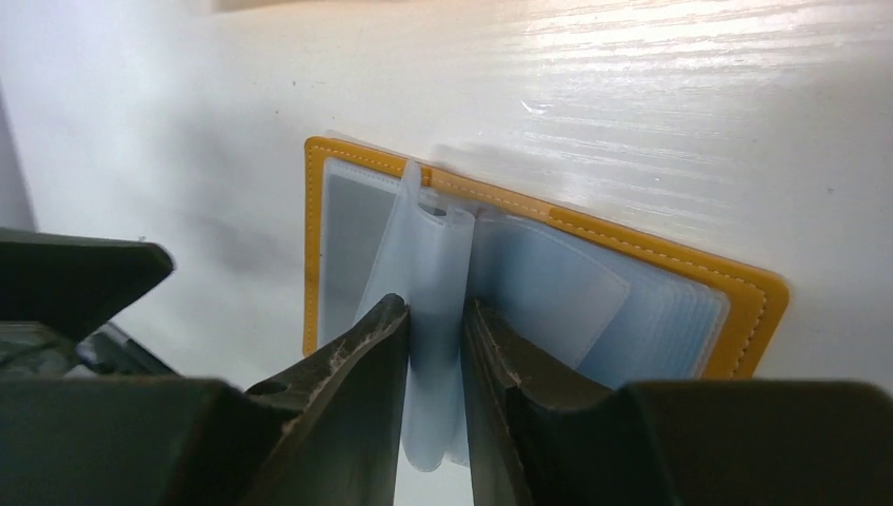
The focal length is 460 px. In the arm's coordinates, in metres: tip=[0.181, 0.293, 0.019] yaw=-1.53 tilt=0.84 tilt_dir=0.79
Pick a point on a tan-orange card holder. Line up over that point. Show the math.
Tan-orange card holder: at (655, 253)
Spot straight below the gripper: (457, 294)
Offset right in the picture: about 0.061 m
Offset up in the picture: about 0.028 m
Picture right, in the arm's axes = (cos(yaw), sin(yaw)) = (cos(-1.53), sin(-1.53)) = (0.041, -0.999)
Picture up, in the arm's axes = (-sin(yaw), cos(yaw)) = (0.999, 0.041)
Move = offset right * picture right + offset up * picture up = 0.061 * (0.041, -0.999) + 0.028 * (0.999, 0.041) = (0.030, -0.060) m
Target = tip + move = (0.181, 0.293) + (0.030, -0.060) = (0.211, 0.233) m
Distance to move = sqrt(0.030^2 + (-0.060)^2) = 0.067 m
Lined up before the move (within 0.02 m)? 0.067 >= 0.02, so no
